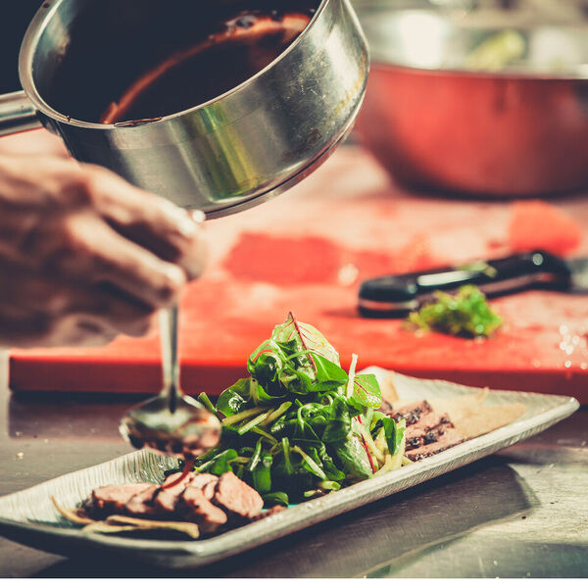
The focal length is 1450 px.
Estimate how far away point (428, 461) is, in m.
0.74
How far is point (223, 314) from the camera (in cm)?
102.6
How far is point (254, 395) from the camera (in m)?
0.76
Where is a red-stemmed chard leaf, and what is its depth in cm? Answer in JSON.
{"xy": [305, 339], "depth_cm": 77.8}
